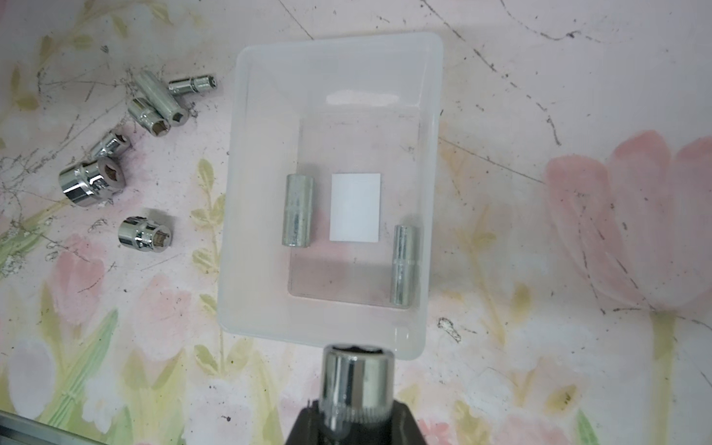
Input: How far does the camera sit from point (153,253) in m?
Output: 0.269 m
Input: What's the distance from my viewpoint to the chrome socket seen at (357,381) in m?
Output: 0.081 m
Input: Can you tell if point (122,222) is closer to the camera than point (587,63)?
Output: no
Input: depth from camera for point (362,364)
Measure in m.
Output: 0.081 m
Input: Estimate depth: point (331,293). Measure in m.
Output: 0.233 m
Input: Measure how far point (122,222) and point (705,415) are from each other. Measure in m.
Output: 0.398 m
